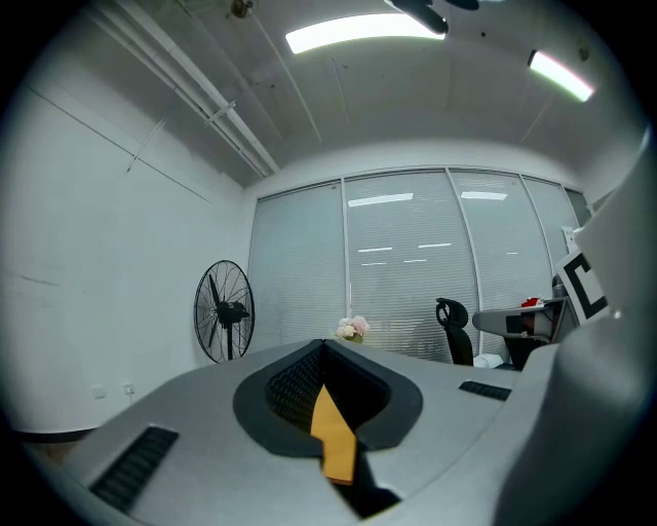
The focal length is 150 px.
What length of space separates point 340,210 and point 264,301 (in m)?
1.212

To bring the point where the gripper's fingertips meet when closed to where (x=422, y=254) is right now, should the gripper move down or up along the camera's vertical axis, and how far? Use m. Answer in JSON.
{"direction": "up", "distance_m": 0.123}

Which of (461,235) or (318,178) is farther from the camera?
(318,178)

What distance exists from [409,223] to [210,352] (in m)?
2.034

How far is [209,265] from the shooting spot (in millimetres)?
1408

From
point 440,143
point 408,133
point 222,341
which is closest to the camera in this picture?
point 222,341

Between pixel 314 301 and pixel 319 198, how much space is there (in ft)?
3.498

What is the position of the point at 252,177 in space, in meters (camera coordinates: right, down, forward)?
(-1.114, -1.274, 2.018)

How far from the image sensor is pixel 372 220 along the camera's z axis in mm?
1384

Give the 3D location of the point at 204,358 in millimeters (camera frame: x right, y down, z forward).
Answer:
(-1210, 951, 1159)

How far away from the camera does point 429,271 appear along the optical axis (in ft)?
3.768

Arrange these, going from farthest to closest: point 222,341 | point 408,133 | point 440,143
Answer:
point 408,133 > point 440,143 > point 222,341

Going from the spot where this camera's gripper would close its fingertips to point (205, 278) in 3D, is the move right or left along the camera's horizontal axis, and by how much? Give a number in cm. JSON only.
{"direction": "left", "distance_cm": 109.4}

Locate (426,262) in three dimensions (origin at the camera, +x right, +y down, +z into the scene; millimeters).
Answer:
(836, 0, 1171)

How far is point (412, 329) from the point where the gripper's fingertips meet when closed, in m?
1.279

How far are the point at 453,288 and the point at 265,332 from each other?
1.774m

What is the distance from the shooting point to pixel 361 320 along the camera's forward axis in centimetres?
64.8

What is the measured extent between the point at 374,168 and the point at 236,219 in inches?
69.52

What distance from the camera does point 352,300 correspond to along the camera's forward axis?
1.273 m

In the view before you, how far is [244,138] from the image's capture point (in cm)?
135.2

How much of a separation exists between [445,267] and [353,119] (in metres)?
2.278

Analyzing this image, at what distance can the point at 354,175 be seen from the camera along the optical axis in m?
1.515

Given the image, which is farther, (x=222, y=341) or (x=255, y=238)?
(x=255, y=238)

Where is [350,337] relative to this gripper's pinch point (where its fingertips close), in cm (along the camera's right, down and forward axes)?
(9.9, 28.4, 54.2)

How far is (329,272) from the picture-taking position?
1.388 metres

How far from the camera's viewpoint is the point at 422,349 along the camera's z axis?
1.022 metres

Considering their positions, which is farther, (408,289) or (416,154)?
(416,154)
